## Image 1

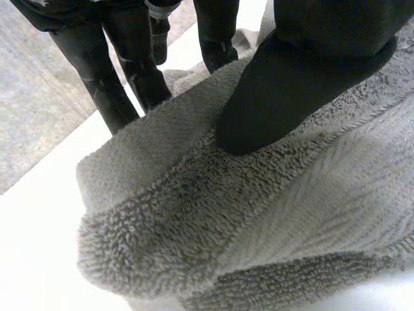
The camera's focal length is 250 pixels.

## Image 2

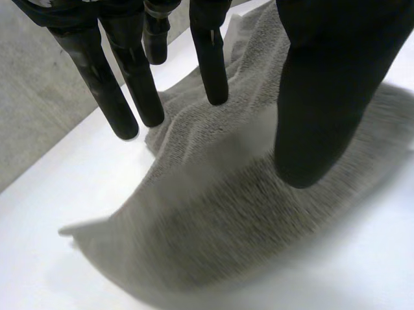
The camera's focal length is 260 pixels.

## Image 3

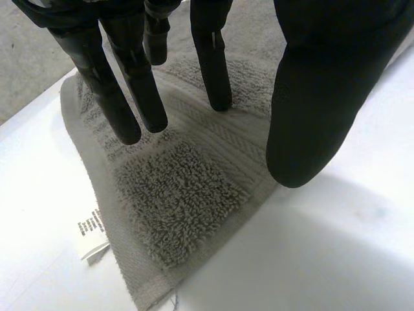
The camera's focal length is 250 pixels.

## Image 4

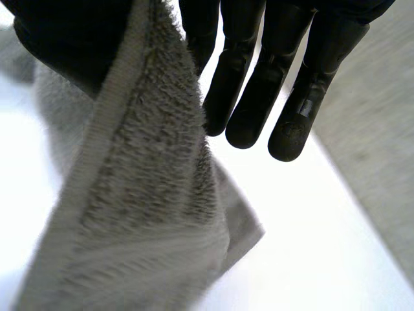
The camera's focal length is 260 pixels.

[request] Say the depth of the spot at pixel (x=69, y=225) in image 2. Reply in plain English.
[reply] The z-distance from the camera to the spot at pixel (x=69, y=225) in image 2 is 0.356 metres.
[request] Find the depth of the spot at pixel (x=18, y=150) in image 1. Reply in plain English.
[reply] The distance from the camera to the spot at pixel (x=18, y=150) in image 1 is 0.566 metres.
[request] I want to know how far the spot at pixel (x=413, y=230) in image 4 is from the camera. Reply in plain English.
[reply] The spot at pixel (x=413, y=230) in image 4 appears at a camera distance of 0.581 metres.
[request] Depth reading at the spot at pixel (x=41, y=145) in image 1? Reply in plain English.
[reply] The camera sees the spot at pixel (x=41, y=145) in image 1 at a depth of 0.593 metres.
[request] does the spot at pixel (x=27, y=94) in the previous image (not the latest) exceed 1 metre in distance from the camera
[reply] No.
